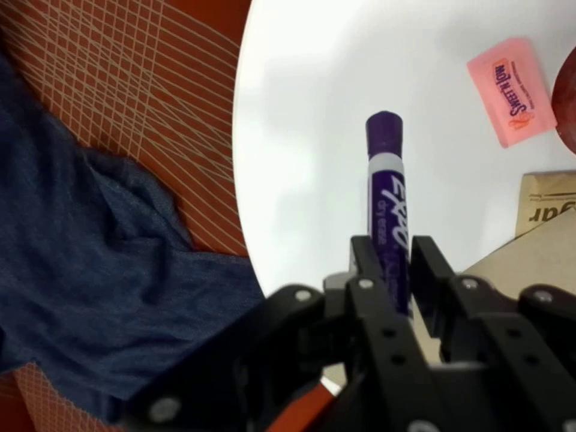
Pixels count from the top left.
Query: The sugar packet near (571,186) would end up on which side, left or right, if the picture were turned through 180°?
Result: left
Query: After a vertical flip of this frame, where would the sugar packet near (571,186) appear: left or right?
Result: right
